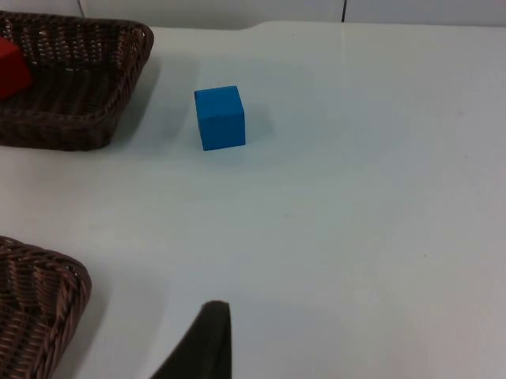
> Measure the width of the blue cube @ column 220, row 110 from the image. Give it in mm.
50mm
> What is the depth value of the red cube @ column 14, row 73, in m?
0.573m
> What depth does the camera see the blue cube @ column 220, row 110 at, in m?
0.515m
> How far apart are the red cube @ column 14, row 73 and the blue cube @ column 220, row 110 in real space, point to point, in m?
0.258m
